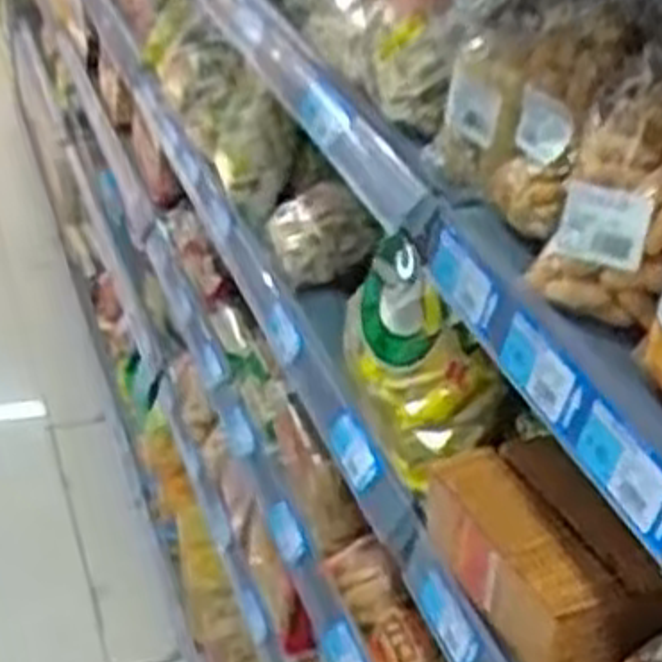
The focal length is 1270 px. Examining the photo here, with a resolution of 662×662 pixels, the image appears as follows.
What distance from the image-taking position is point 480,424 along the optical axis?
3.374 feet

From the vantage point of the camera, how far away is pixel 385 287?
1094mm

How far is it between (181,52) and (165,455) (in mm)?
806

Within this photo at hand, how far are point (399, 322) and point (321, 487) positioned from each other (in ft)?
1.061

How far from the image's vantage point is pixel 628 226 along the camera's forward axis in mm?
666

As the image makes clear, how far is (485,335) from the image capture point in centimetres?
78.8

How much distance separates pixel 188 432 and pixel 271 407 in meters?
0.620

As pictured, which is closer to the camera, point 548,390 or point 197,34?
point 548,390

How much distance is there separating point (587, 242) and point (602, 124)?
6.5 centimetres

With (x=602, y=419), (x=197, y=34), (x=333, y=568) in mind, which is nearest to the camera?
(x=602, y=419)

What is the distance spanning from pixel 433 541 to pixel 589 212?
1.188 ft

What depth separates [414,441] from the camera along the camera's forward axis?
107.3 centimetres

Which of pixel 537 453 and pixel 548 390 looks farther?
pixel 537 453

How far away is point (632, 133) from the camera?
2.292ft

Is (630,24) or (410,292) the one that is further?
(410,292)

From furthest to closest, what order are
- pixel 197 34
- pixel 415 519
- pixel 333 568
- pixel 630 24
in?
pixel 197 34
pixel 333 568
pixel 415 519
pixel 630 24

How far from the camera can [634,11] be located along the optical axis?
762 mm

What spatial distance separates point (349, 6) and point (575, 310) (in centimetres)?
49.1

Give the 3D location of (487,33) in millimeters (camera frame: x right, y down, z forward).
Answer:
(102, -192, 837)

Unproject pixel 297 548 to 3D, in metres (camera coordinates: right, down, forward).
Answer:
(-0.037, 0.243, 1.405)

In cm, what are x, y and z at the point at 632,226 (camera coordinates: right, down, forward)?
(15.8, -5.5, 66.7)

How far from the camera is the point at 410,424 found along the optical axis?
106.8 centimetres

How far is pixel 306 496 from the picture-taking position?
139.4 cm
